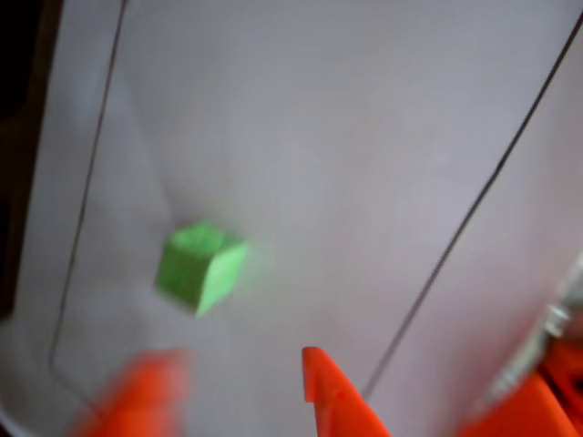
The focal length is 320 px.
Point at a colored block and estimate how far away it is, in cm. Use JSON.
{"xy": [201, 266], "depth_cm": 16.8}
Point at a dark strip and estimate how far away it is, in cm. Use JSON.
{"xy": [23, 137], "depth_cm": 20.7}
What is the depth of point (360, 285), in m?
0.191
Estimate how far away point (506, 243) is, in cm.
16.6
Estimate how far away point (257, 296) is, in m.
0.207
